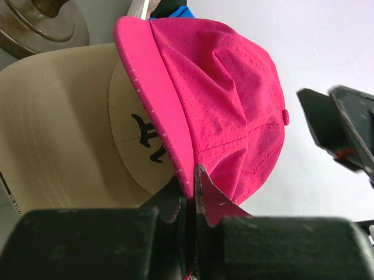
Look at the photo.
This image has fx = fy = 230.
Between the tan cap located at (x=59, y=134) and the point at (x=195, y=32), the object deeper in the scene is the point at (x=195, y=32).
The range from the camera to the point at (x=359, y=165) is 0.240 m.
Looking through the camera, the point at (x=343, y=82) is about 0.640 m away.
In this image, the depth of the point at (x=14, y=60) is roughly 0.265 m.
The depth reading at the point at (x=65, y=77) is 0.156 m.
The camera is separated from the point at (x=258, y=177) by 0.196 m.
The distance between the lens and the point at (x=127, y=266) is 0.029 m.
